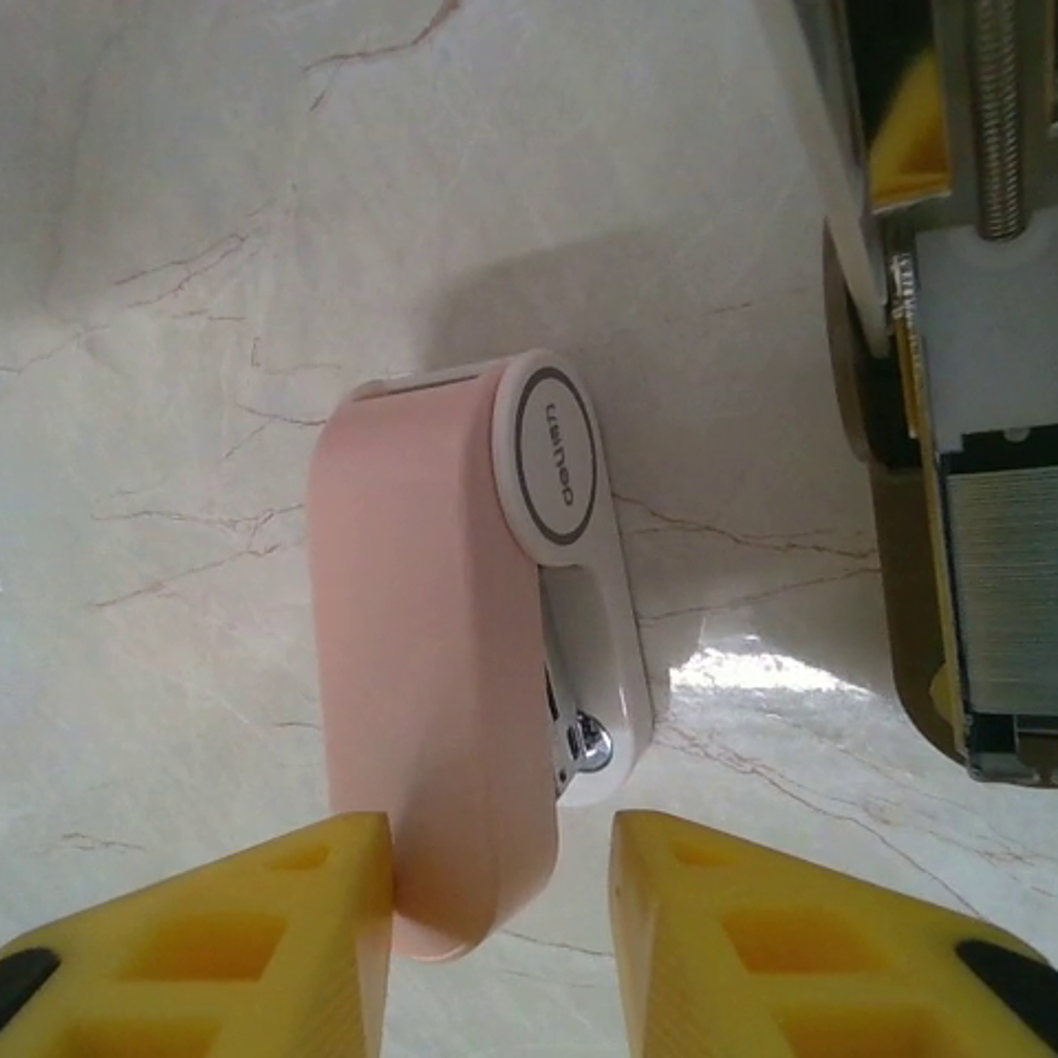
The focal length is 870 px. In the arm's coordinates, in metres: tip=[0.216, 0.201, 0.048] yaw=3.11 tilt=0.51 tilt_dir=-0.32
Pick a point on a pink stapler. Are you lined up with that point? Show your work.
Pink stapler: at (483, 682)
Spot straight below the gripper: (504, 853)
Gap right in the image ≈ -0.004 m
Gap up in the image ≈ 0.018 m
Image right, in the arm's axes = (cos(yaw), sin(yaw)) = (cos(3.11), sin(3.11)) = (-1.000, 0.032)
Image up, in the arm's axes = (-sin(yaw), cos(yaw)) = (-0.032, -1.000)
Move = gap right × image right + gap up × image up = -0.004 × (-1.000, 0.032) + 0.018 × (-0.032, -1.000) = (0.003, -0.018) m
Target = tip + move = (0.216, 0.201) + (0.003, -0.018) = (0.219, 0.183) m
Distance to move = √(0.003² + (-0.018)²) = 0.018 m
Lined up (within 0.02 m)? 0.018 < 0.02, so yes
